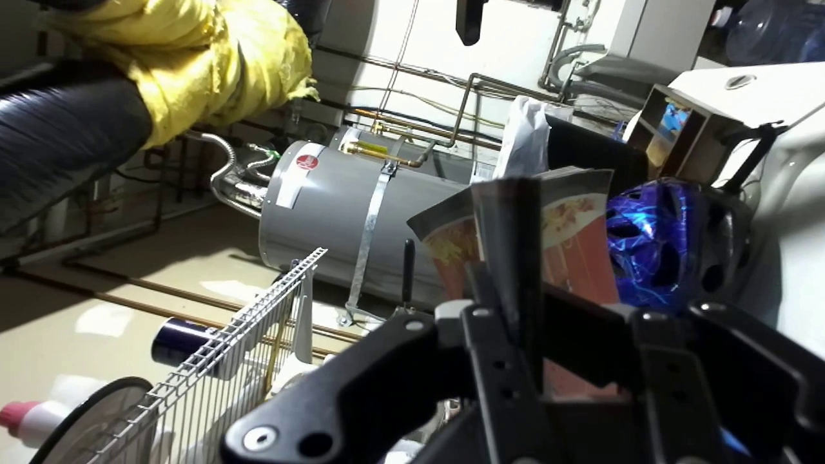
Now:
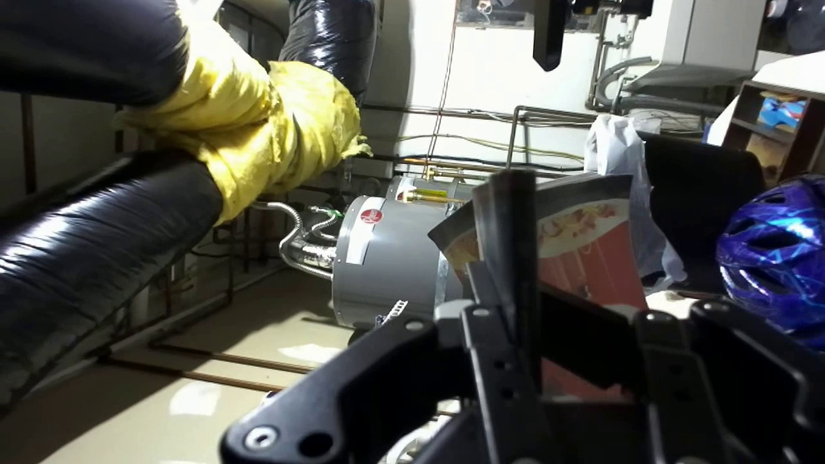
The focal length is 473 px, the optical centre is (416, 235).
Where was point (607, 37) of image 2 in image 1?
[568, 18]
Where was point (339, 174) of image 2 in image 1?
[287, 115]
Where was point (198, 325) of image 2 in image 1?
[118, 248]
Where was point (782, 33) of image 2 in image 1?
[723, 43]
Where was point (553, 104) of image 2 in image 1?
[507, 77]
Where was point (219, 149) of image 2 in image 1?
[152, 70]
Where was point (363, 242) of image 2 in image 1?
[296, 187]
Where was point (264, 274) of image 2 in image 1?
[198, 206]
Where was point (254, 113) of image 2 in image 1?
[194, 37]
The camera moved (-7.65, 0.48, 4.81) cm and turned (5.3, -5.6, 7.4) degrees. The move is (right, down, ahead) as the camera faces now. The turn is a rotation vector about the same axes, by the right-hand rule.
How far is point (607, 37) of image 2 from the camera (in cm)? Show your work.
Match in image 1: (568, 18)
Lens distortion: small
With the camera's turn undone = (568, 18) rotated by (-5.3, 5.6, -7.4) degrees = (587, 42)
Parallax in x = 587 - 607 = -20 px
Pixels from centre = 587 - 416 = 171 px
Depth = (focal length * move right - pixels from centre * move ahead) / parallax = (473 * (-7.65) - 171 * 4.81) / (-20) = (-3618.45 - 822.51) / (-20) = -4440.96 / (-20) = 222.0 cm
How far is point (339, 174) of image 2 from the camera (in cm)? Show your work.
Match in image 1: (287, 115)
Lens distortion: small
With the camera's turn undone = (287, 115) rotated by (-5.3, 5.6, -7.4) degrees = (326, 177)
Parallax in x = 326 - 339 = -13 px
Pixels from centre = 326 - 416 = -90 px
Depth = (focal length * move right - pixels from centre * move ahead) / parallax = (473 * (-7.65) - (-90) * 4.81) / (-13) = (-3618.45 - (-432.9)) / (-13) = -3185.55 / (-13) = 245.0 cm
